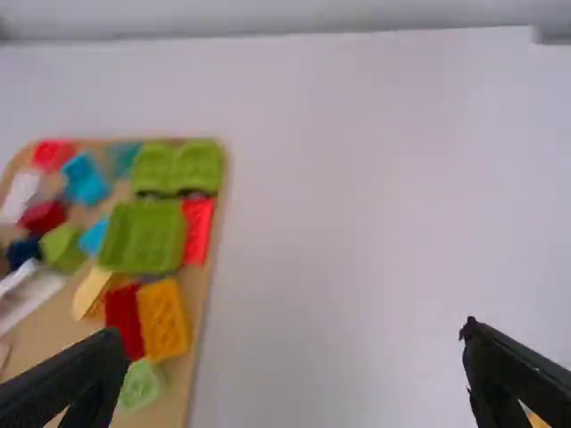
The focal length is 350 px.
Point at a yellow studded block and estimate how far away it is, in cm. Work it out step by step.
Position in the image: (159, 299)
Edge pixels: (157, 282), (170, 357)
Size in pixels = √((170 - 157)² + (357 - 282)²) = 76 px
Actual size ≈ 6.4 cm
Distance from the camera = focal length × actual size / size in pixels = 350 × 6.4 / 76 = 29.5 cm
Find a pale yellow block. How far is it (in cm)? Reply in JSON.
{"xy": [92, 287], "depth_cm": 30.3}
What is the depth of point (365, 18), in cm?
43.0
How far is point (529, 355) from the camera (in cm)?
7.3
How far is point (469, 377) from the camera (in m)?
0.093
